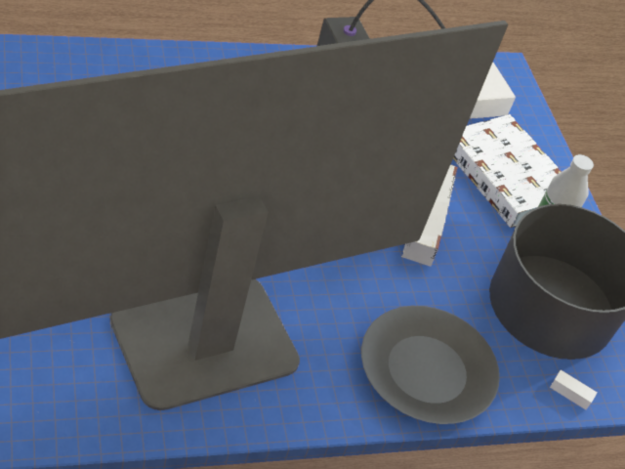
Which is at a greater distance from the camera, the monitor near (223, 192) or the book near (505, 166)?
book

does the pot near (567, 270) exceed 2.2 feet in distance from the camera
Yes.

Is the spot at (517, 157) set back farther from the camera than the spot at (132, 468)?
Yes.

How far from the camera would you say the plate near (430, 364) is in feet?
4.8

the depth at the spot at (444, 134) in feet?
4.3

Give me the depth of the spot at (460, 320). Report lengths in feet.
5.0

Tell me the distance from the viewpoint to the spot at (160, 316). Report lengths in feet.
4.7

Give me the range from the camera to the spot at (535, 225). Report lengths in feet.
5.2

